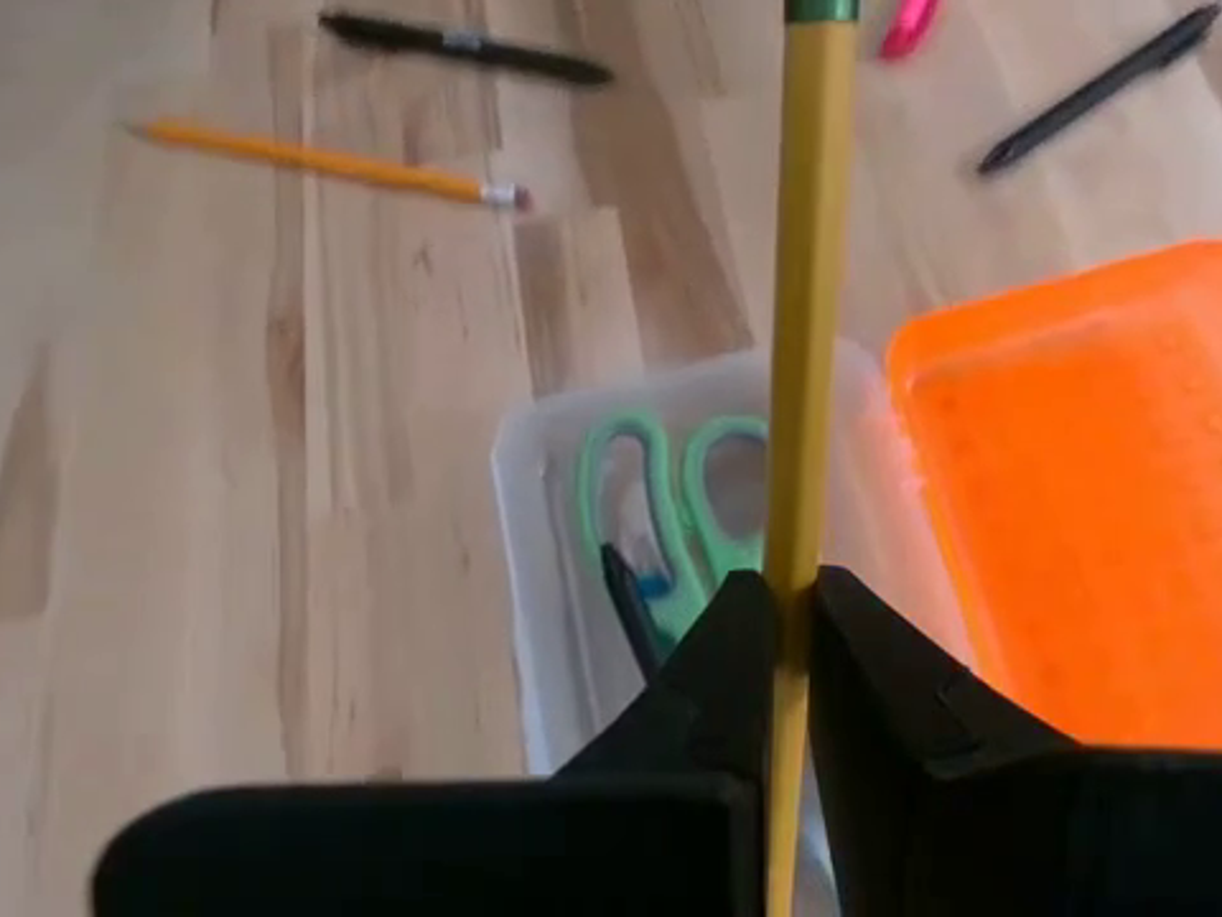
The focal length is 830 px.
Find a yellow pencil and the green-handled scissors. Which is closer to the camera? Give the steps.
Yellow pencil: pixel (182, 131), depth ≈ 36.5 cm
Green-handled scissors: pixel (683, 520), depth ≈ 27.2 cm
Depths: 27.2 < 36.5
Closer to the camera: green-handled scissors
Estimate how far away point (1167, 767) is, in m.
0.035
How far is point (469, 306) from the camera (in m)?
0.331
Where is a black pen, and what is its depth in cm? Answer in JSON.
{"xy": [1019, 151], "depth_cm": 34.3}
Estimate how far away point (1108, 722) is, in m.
0.262
